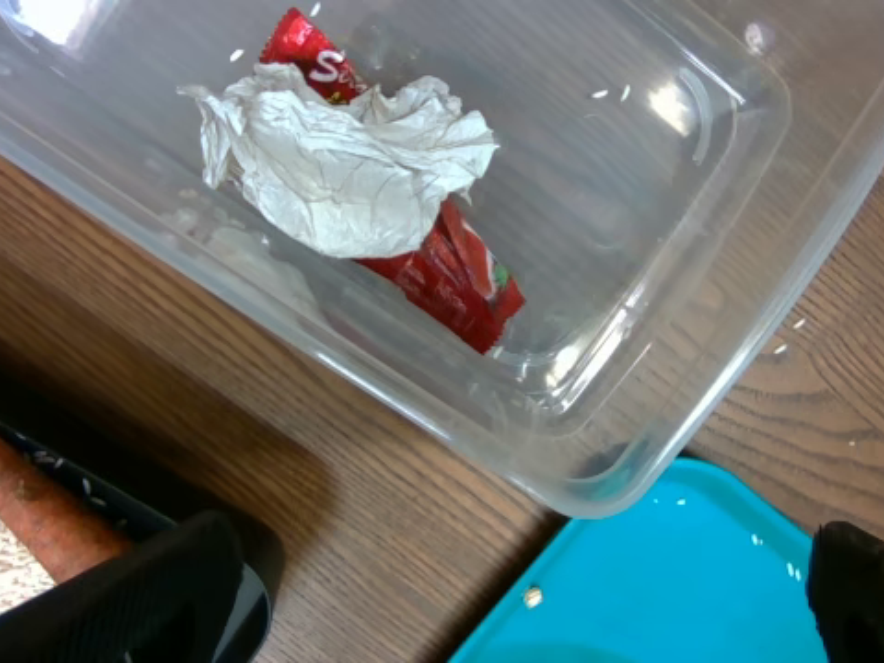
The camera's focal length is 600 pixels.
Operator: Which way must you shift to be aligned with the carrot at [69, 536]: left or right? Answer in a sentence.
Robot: The carrot at [69, 536] is positioned to the gripper's left.
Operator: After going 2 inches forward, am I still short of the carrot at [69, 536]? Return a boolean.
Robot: True
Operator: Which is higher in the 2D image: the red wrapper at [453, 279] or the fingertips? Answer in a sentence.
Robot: The red wrapper at [453, 279] is higher in the 2D image.
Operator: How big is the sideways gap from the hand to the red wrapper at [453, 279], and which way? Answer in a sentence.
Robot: Lining my fingers up with the red wrapper at [453, 279] takes a sideways move of 1.1 inches to the left.
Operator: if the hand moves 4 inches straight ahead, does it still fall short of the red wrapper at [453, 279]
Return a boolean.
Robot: True
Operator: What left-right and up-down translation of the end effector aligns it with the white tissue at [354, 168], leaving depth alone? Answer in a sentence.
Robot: To center the white tissue at [354, 168] on the tool axis, the gripper moves 2.3 inches to the left and 1.3 inches up.
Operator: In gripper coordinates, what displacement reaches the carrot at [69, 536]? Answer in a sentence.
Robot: The fingertips will meet the carrot at [69, 536] after a gripper-frame move of 6.9 inches to the left, 3.8 inches down and 3.9 inches forward.
